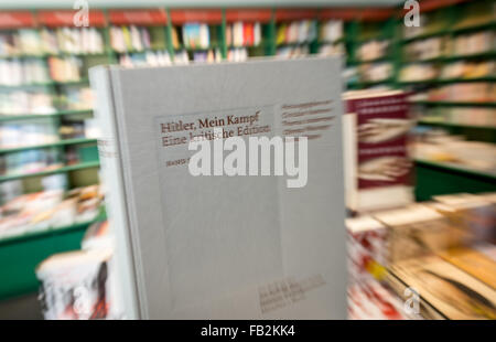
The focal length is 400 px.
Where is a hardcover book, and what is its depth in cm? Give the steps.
Position in the image: (225, 207)
Edge pixels: (176, 66), (278, 318)
Size in pixels = √((278 − 176)² + (318 − 66)²) = 272 px
Physical size ≈ 26.1 cm
Distance from the camera = focal length × physical size ÷ size in pixels = 400 × 26.1 ÷ 272 = 38.4 cm
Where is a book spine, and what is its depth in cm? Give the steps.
Position in the image: (114, 188)
Edge pixels: (98, 66), (131, 318)
Size in pixels = √((131 − 98)² + (318 − 66)²) = 254 px
Physical size ≈ 22.5 cm
Distance from the camera = focal length × physical size ÷ size in pixels = 400 × 22.5 ÷ 254 = 35.4 cm
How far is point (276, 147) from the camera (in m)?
0.392
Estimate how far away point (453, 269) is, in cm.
51.8
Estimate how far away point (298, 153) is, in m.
0.405
